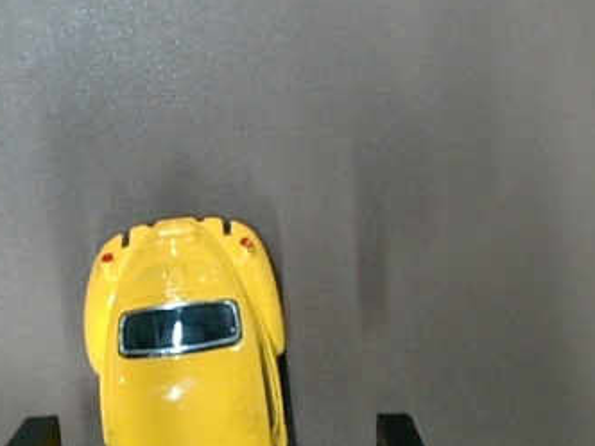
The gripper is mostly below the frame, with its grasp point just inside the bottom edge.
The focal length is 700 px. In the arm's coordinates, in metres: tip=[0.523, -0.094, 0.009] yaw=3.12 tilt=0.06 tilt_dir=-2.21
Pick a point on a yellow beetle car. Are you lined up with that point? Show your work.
Yellow beetle car: at (199, 432)
Where the gripper would land: (220, 436)
Offset right in the picture ~ -0.004 m
Offset up in the picture ~ 0.006 m
Picture right, in the arm's axes = (cos(yaw), sin(yaw)) = (cos(3.12), sin(3.12)) = (-1.000, 0.022)
Picture up, in the arm's axes = (-sin(yaw), cos(yaw)) = (-0.022, -1.000)
Move = offset right * picture right + offset up * picture up = -0.004 * (-1.000, 0.022) + 0.006 * (-0.022, -1.000) = (0.004, -0.006) m
New position = tip + move = (0.523, -0.094) + (0.004, -0.006) = (0.527, -0.100) m
Length of the move = sqrt(0.004**2 + (-0.006)**2) = 0.007 m
Lined up (within 0.02 m)? 0.007 < 0.02, so yes
